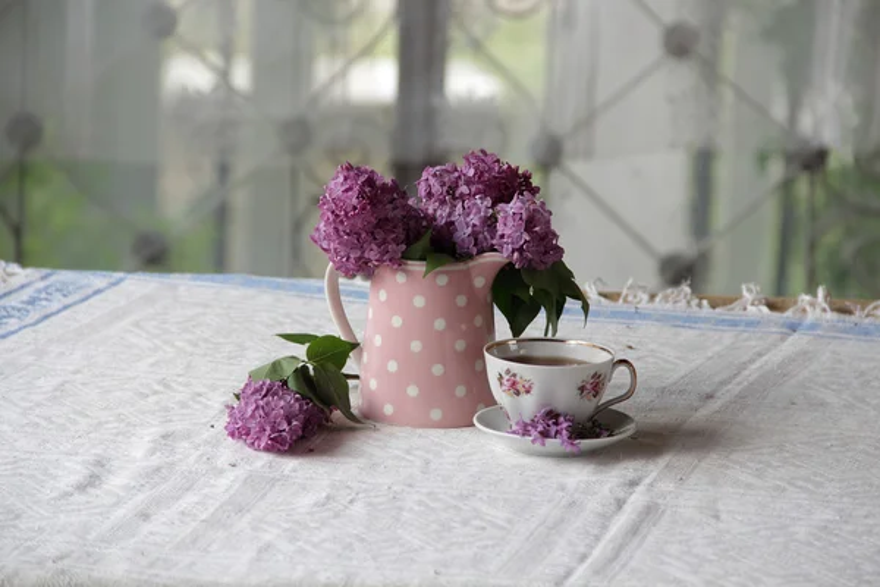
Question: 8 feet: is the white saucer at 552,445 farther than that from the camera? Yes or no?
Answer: No

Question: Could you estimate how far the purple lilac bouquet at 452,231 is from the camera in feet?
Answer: Roughly 5.9 feet

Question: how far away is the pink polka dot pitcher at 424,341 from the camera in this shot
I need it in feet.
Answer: Roughly 5.9 feet

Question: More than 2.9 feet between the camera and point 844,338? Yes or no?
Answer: Yes

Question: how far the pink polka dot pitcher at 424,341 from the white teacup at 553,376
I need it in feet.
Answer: Roughly 0.5 feet

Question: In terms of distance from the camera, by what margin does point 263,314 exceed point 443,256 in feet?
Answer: Roughly 1.4 feet

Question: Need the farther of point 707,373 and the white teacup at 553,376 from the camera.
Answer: Point 707,373

